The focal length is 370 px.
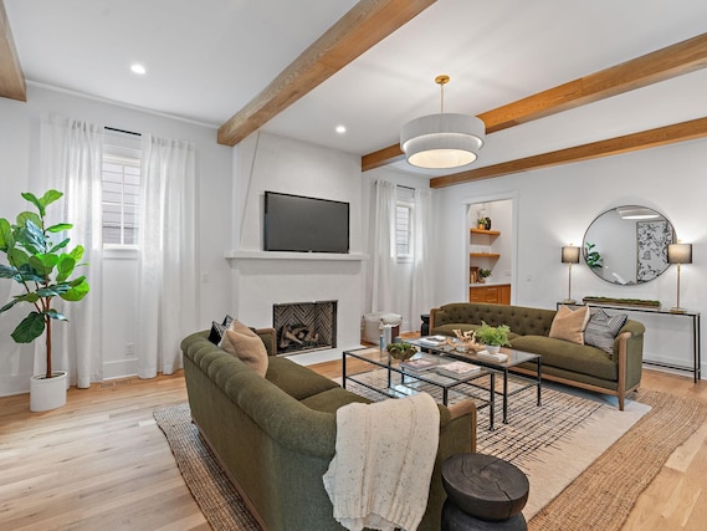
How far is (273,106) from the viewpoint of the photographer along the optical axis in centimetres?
338

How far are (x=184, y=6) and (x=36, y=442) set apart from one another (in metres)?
3.15

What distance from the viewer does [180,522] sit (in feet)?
6.17

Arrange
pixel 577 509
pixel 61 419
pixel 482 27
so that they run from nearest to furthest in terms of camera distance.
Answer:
pixel 577 509, pixel 482 27, pixel 61 419

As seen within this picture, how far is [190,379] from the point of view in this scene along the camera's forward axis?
104 inches

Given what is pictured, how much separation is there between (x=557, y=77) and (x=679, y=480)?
2992 millimetres

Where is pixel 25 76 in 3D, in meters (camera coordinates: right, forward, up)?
(-2.95, 3.39, 1.70)

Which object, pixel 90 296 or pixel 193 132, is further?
pixel 193 132

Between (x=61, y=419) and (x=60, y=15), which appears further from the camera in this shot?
(x=61, y=419)

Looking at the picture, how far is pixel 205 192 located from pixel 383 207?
2.91 metres

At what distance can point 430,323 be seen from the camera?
5.25m

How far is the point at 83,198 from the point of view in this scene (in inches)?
147

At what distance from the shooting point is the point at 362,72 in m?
3.08

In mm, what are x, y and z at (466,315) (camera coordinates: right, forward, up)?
(1602, 5209, -701)

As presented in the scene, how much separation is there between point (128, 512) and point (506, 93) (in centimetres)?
408

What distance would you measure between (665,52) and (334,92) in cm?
253

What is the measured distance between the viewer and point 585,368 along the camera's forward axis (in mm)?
3484

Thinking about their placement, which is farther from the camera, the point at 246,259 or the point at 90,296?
the point at 246,259

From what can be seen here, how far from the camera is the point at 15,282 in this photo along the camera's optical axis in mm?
3453

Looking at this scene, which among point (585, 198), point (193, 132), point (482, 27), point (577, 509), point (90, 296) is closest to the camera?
point (577, 509)

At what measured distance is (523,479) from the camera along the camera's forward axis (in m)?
1.43

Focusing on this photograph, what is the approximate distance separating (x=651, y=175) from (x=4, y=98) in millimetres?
7120

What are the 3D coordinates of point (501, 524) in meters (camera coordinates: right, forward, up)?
(0.54, 1.35, -0.94)
